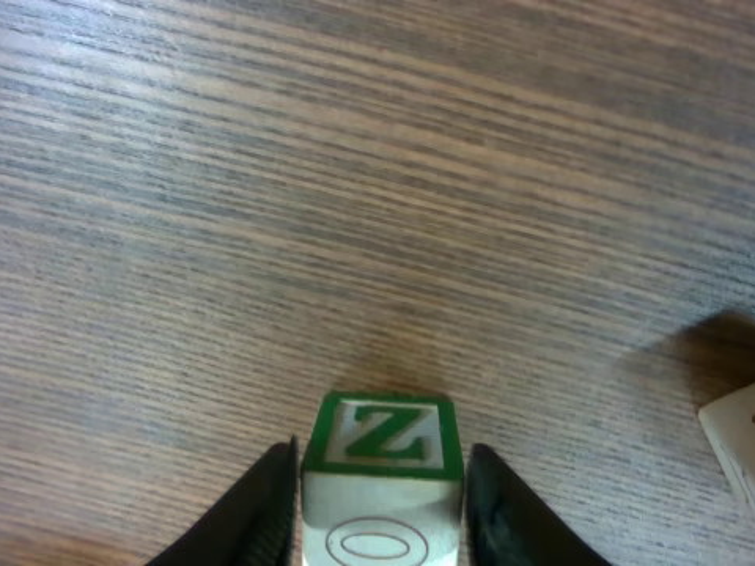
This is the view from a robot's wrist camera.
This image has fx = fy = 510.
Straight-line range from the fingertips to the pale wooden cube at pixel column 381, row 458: 0.2 centimetres.
